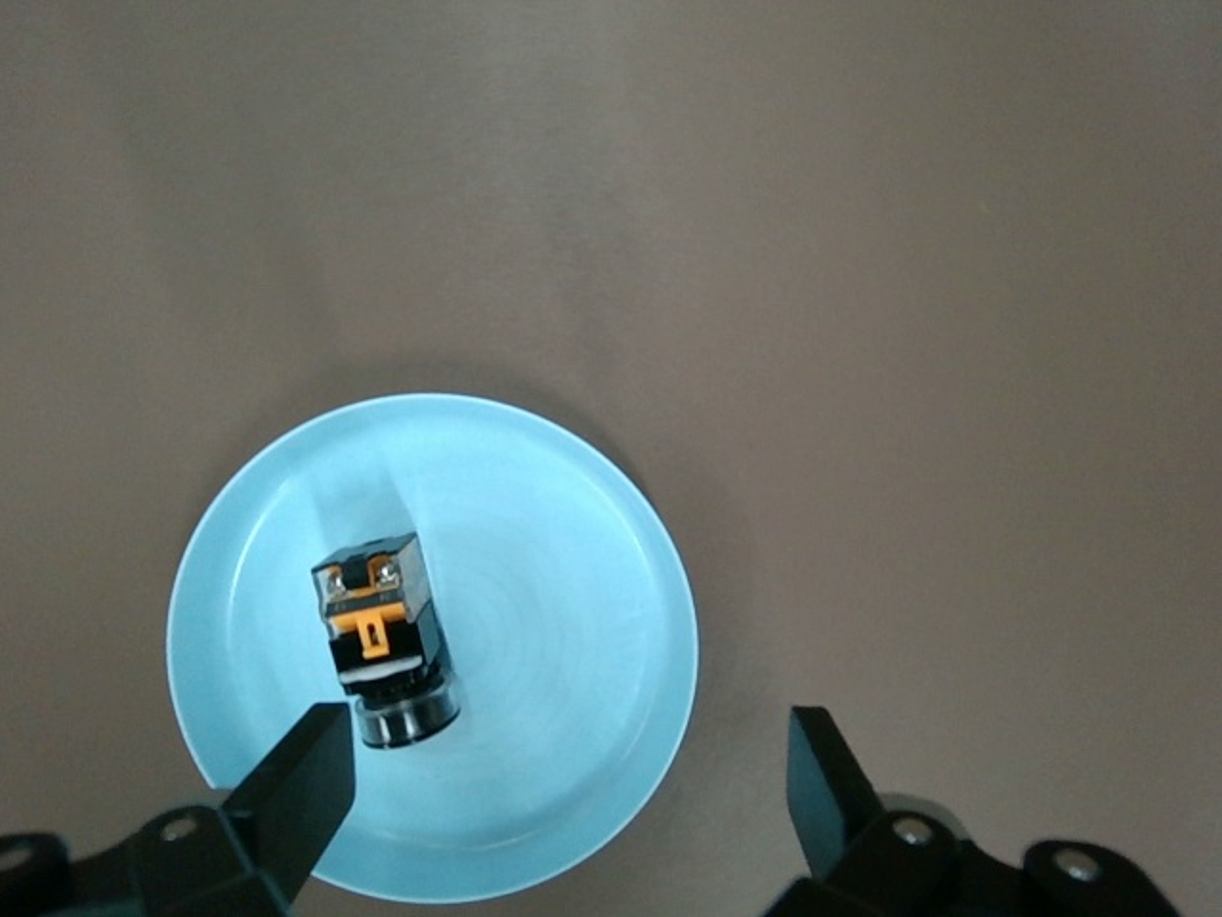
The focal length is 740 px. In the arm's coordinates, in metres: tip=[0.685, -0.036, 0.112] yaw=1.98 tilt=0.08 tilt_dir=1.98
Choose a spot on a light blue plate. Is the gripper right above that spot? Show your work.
Light blue plate: at (566, 612)
Going straight down, the gripper lands at: (566, 608)
Error right in the picture: about 0.000 m
Error up in the picture: about -0.001 m
Picture right, in the arm's axes = (cos(yaw), sin(yaw)) = (cos(1.98), sin(1.98)) = (-0.398, 0.917)
Picture up, in the arm's axes = (-sin(yaw), cos(yaw)) = (-0.917, -0.398)
Move = error right * picture right + error up * picture up = 0.000 * (-0.398, 0.917) + (-0.001) * (-0.917, -0.398) = (0.001, 0.000) m
Target = tip + move = (0.685, -0.036) + (0.001, 0.000) = (0.686, -0.036) m
Length of the move = sqrt(0.001^2 + 0.000^2) = 0.001 m
Lined up (within 0.02 m)? 0.001 < 0.02, so yes
